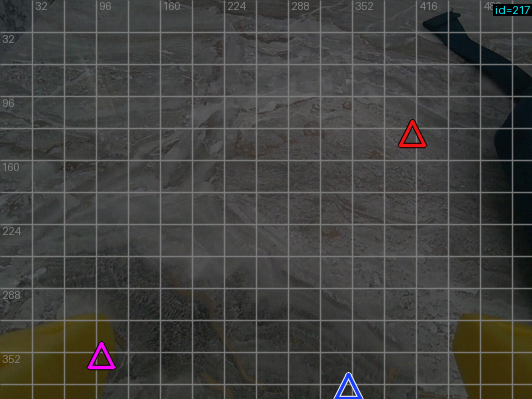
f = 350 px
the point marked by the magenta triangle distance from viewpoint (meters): 0.089
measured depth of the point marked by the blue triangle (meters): 0.130
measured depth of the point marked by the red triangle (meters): 0.214
